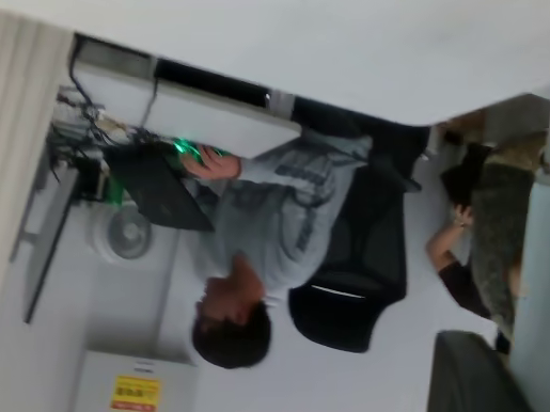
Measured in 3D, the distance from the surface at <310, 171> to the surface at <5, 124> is 106 centimeters.
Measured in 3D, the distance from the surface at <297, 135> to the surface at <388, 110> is 52 centimeters.
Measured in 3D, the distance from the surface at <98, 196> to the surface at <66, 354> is 104 centimeters.
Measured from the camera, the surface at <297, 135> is 123 centimeters away.
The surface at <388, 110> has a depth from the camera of 72 centimeters.
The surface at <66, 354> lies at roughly 284 centimeters from the camera.
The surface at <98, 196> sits 214 centimeters from the camera.
